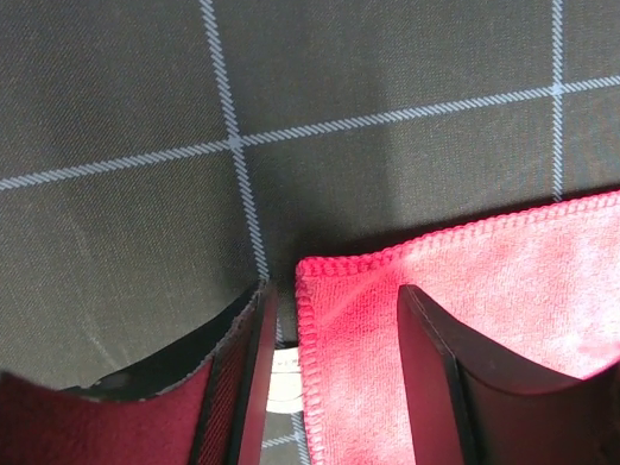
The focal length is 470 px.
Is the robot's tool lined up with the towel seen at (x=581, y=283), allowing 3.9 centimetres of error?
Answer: No.
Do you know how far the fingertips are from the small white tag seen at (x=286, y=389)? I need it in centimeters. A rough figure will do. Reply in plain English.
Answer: 4 centimetres in a straight line.
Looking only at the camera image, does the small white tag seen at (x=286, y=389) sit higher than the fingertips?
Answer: No.
